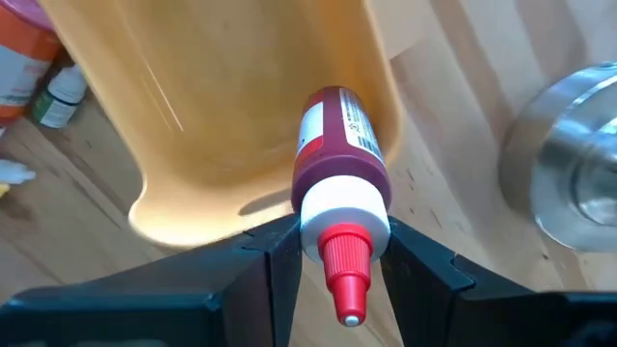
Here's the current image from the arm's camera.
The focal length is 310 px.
1. Alignment to the red bottle at (341, 194), two components please: lateral and vertical. Measure in centimeters. Use signs: + is right and down.
[0, -2]
2. Guess how far the red bottle at (341, 194) is from the lens. Measure in centimeters.
9
